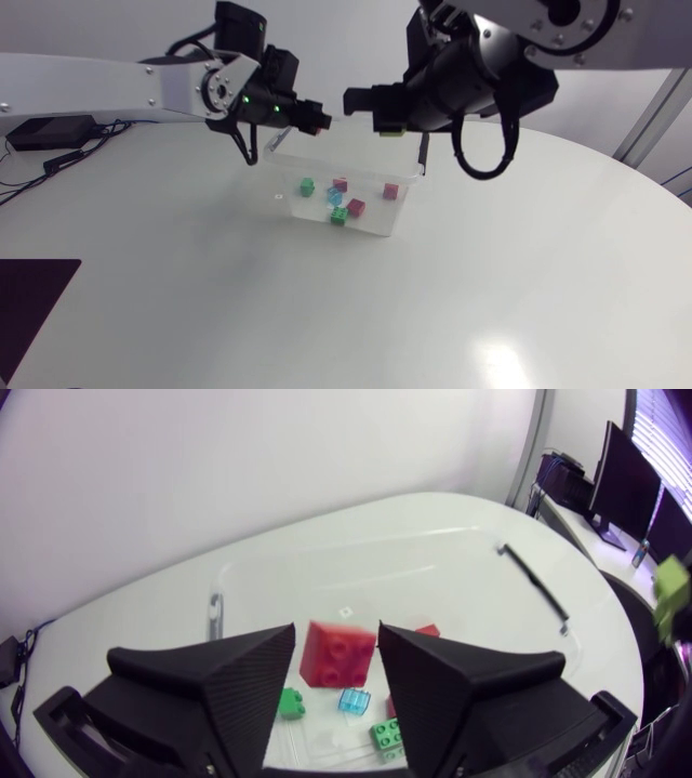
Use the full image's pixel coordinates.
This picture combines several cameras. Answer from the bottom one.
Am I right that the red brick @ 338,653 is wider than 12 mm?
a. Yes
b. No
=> a.
